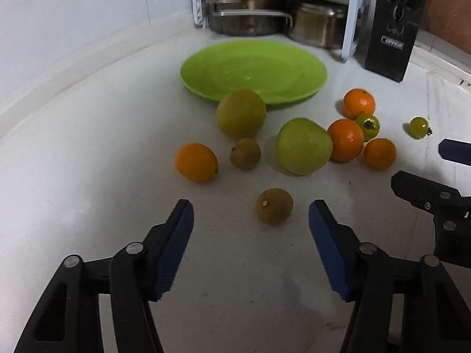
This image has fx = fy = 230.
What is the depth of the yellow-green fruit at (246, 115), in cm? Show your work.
True size ~ 4.8 cm
Edges: (216, 115), (265, 115)
Apparent size = 265 - 216 = 49 px
Depth = focal length * true size / apparent size = 230 * 4.8 / 49 = 22.5 cm
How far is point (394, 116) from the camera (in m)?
0.28
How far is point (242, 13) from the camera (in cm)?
42.0
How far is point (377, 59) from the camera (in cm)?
36.3
